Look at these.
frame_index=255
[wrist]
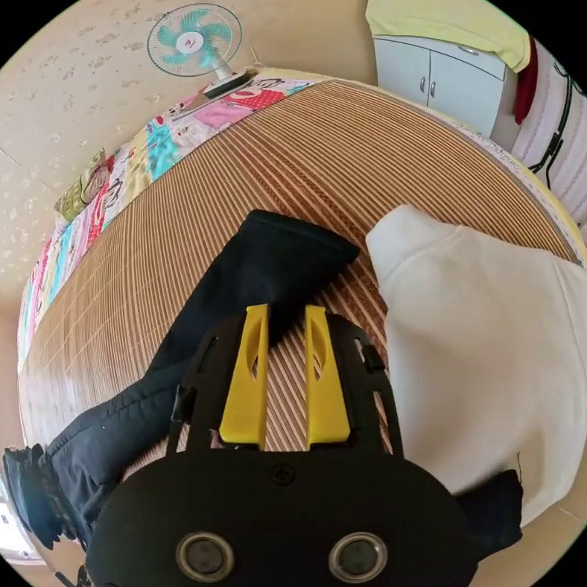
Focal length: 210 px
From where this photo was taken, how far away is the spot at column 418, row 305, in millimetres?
133mm from the camera.
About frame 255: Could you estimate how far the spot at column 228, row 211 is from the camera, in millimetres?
That's 295mm.
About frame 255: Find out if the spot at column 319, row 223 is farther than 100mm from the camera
yes
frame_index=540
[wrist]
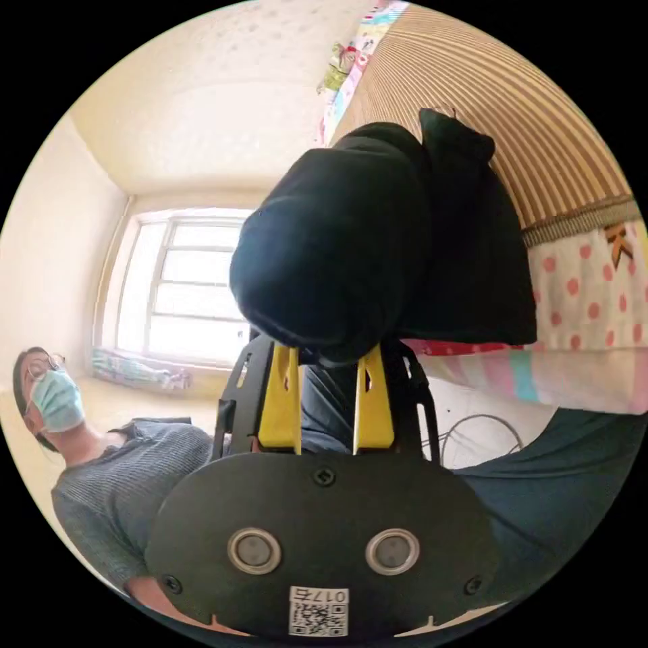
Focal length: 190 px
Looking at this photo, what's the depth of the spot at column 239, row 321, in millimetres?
About 2069mm from the camera.
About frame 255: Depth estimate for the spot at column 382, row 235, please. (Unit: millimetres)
Somewhere near 167mm.
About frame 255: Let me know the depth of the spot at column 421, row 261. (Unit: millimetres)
I'd estimate 134mm.
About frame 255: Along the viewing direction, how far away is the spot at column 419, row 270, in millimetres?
It's about 135mm away.
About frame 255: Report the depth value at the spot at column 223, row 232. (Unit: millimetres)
It's 282mm away.
